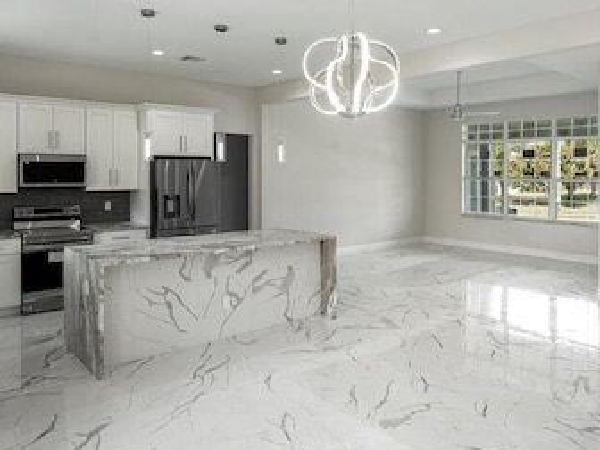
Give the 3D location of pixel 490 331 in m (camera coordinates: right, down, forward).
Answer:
(1.77, 0.96, 4.79)

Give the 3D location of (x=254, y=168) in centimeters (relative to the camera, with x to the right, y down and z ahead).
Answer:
(-73, -94, 793)

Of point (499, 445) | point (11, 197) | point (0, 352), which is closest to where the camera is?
point (499, 445)

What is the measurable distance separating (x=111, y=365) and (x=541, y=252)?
7473 millimetres

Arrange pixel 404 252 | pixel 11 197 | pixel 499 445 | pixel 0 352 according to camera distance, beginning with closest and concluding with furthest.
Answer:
pixel 499 445 → pixel 0 352 → pixel 11 197 → pixel 404 252

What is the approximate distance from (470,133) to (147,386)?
8100 mm

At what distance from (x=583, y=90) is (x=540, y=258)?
2.89 meters

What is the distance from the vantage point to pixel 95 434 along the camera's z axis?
2.98 metres

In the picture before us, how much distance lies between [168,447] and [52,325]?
2.78 m

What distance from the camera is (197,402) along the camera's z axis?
3.37 metres

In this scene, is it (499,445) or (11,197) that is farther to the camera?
(11,197)

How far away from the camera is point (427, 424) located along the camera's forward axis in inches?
122

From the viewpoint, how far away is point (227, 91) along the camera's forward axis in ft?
24.7

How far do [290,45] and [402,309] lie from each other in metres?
3.12

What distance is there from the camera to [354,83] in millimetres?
2861

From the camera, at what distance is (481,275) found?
23.8 feet

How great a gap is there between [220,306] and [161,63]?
3.41 m

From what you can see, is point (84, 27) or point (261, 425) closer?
point (261, 425)

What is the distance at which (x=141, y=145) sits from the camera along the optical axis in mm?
6306

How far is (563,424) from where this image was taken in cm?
310

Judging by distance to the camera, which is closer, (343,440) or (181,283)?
(343,440)

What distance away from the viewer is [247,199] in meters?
7.91

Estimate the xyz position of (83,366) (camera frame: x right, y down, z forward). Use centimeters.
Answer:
(-166, 106, 398)
